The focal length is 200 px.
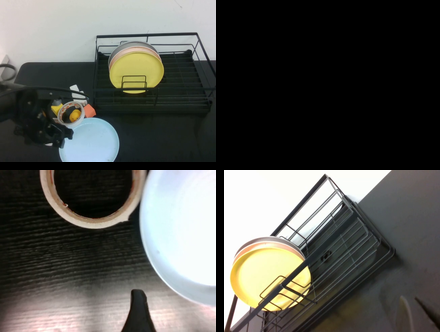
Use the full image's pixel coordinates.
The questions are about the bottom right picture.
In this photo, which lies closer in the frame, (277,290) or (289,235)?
(277,290)

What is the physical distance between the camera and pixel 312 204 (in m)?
0.706

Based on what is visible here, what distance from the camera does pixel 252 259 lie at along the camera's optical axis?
501 millimetres

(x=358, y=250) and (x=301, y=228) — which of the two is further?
(x=301, y=228)

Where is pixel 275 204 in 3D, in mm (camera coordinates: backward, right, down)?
(-637, -172, -158)

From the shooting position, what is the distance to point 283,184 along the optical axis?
2.009 feet

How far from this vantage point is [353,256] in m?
0.500

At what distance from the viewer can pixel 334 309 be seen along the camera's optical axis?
0.449 metres

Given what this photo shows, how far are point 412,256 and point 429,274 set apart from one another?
5.5 cm

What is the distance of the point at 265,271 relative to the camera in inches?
20.64

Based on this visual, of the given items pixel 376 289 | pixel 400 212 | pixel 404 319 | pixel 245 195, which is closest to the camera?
pixel 404 319

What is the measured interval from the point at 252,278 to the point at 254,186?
26.7cm

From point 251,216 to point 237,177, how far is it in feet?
0.385

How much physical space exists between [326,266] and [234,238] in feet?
1.046

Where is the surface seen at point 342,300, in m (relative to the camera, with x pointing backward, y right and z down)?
(-0.446, 0.024, 0.097)

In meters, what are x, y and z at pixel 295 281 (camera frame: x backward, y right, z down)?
(-0.537, -0.093, 0.068)

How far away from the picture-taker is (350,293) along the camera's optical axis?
1.446 feet

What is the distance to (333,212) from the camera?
734 mm

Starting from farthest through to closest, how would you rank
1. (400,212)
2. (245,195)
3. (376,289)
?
(245,195) → (400,212) → (376,289)

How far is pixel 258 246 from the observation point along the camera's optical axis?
18.81 inches

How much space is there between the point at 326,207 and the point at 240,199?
0.276m

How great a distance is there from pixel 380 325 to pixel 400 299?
0.055 m

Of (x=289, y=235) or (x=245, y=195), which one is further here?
(x=289, y=235)
